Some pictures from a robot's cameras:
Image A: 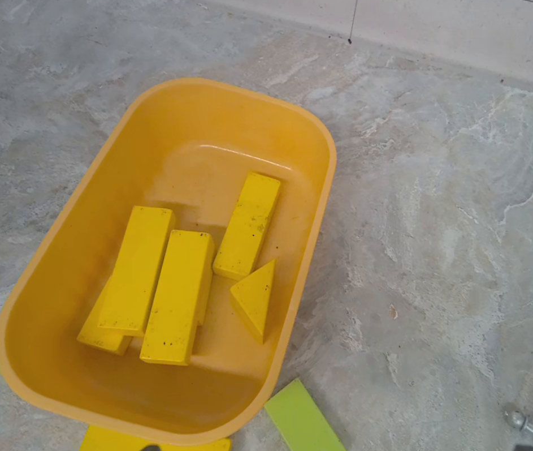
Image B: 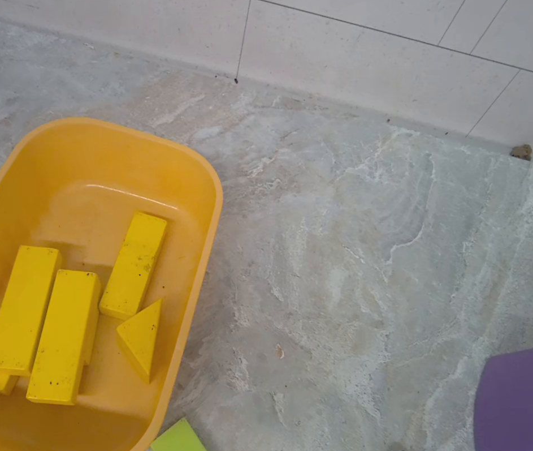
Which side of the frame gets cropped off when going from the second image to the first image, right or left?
right

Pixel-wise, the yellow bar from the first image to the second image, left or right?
left

